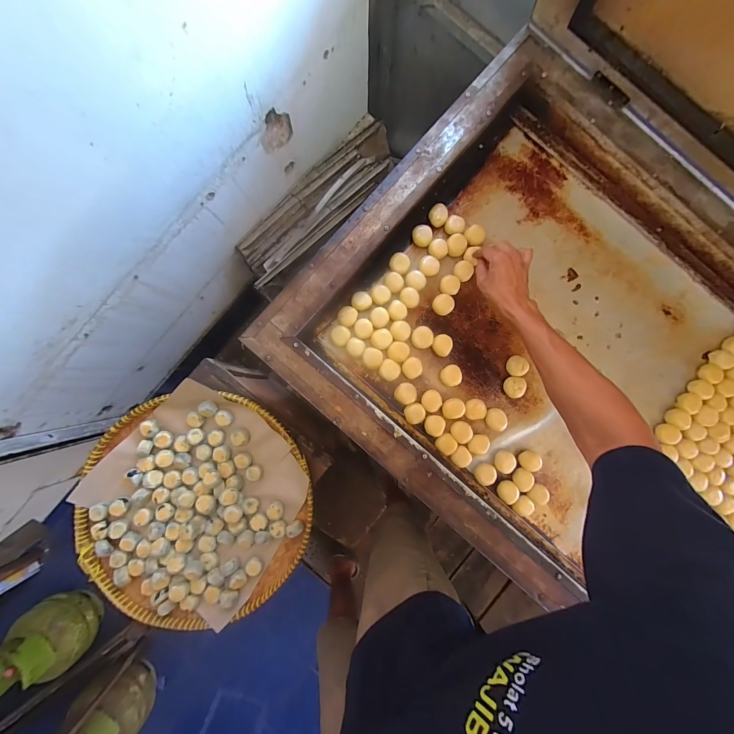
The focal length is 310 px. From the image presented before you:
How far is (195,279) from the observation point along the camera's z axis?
91.5 centimetres

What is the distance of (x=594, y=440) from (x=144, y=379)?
48.75 inches

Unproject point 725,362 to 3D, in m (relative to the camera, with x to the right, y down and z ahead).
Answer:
(0.694, -0.008, 0.600)

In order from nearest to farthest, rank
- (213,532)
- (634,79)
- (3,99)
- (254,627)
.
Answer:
1. (3,99)
2. (634,79)
3. (213,532)
4. (254,627)

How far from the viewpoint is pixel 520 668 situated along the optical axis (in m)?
0.230

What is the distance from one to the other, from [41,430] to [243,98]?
0.972 m

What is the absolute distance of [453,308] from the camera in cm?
59.3

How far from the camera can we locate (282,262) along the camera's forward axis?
0.947 metres

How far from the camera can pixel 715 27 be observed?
375mm

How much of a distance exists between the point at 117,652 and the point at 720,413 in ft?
6.316

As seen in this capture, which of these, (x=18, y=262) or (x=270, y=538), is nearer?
(x=18, y=262)

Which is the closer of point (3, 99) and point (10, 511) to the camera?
point (3, 99)

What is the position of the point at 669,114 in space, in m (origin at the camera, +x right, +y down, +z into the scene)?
(0.491, -0.409, 0.503)

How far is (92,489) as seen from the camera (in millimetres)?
683

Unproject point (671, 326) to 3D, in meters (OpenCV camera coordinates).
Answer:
(0.608, -0.082, 0.620)

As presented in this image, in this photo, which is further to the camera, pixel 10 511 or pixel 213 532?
pixel 10 511

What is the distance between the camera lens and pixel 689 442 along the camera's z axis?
0.584m

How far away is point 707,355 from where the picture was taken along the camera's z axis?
61.4 centimetres

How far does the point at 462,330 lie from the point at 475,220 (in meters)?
0.219

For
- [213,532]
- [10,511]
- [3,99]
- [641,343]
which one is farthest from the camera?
[10,511]

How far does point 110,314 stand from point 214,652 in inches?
54.82

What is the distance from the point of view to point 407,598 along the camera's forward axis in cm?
55.5

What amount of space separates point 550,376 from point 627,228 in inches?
18.02
